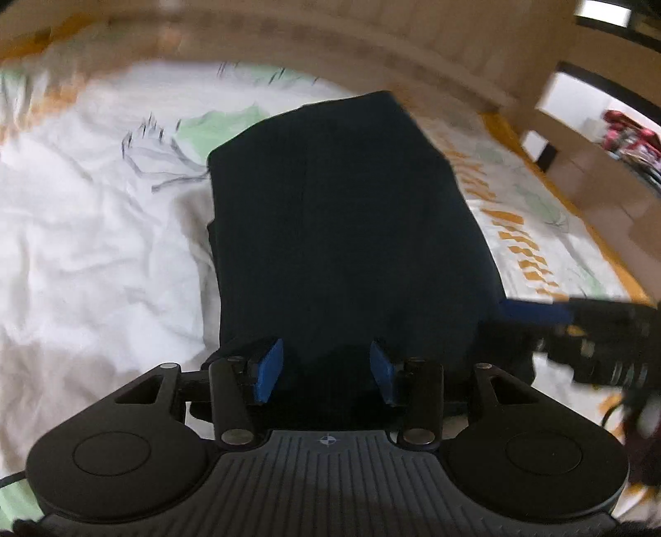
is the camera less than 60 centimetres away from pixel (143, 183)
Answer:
yes
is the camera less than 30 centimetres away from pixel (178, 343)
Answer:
yes
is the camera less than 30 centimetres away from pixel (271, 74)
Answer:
no
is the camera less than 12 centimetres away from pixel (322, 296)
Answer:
no
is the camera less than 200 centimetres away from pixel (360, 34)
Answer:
yes
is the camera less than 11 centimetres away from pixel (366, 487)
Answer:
yes
